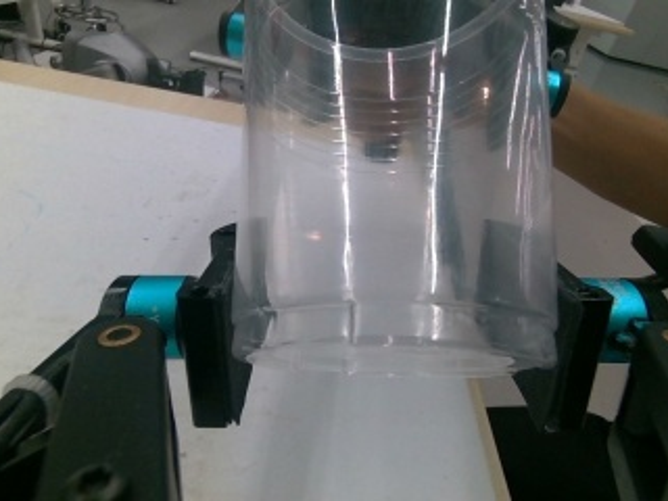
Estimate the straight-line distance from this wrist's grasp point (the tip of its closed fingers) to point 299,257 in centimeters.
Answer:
3.7

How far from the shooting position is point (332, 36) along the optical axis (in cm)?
8.0

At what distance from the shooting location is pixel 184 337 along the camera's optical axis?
80mm

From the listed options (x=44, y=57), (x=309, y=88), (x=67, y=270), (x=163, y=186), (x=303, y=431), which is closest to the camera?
(x=309, y=88)

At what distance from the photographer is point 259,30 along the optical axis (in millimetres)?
87

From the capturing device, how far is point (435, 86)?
8.0 cm

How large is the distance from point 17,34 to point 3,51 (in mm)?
324

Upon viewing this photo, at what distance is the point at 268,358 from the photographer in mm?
82

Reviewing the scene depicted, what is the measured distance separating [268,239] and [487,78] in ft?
0.160

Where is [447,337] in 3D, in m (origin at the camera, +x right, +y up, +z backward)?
(0.018, -0.014, -0.074)

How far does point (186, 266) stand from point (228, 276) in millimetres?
242

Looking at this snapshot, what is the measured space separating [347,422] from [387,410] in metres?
0.026

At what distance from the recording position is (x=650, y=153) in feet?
1.080

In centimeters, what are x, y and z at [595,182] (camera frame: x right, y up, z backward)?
(20.4, 5.3, -35.1)

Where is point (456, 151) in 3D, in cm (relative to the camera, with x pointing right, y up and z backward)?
(2.1, 1.7, -8.0)

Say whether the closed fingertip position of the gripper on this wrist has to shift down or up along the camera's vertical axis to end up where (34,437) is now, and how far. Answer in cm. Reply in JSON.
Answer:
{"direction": "down", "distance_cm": 1.9}

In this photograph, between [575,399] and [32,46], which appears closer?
[575,399]

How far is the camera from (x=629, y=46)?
453.1cm

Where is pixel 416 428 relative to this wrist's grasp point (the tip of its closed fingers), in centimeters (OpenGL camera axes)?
(3.6, -9.1, -13.5)

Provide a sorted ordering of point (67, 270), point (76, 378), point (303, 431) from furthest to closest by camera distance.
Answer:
point (67, 270) → point (303, 431) → point (76, 378)

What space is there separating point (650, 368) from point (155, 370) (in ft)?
0.235

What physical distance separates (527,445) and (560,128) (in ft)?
0.832

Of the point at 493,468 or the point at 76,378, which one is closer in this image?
the point at 76,378

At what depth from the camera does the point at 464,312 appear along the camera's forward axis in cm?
7.6

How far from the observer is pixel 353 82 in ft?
0.262

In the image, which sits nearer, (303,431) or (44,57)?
(303,431)

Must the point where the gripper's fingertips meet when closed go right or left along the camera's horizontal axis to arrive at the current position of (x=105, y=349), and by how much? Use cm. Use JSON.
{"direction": "left", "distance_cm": 4.3}
